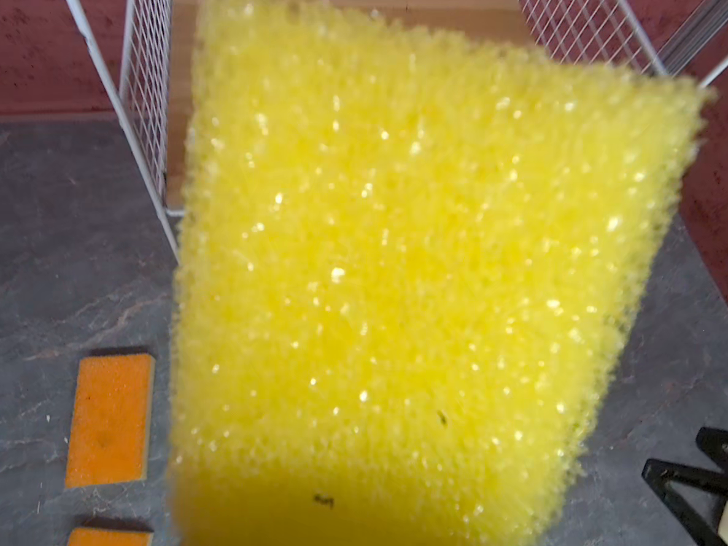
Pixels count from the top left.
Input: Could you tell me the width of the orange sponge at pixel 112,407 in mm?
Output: 72 millimeters
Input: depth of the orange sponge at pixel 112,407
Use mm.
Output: 415 millimeters
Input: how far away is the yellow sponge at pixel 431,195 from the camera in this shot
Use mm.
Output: 56 millimeters
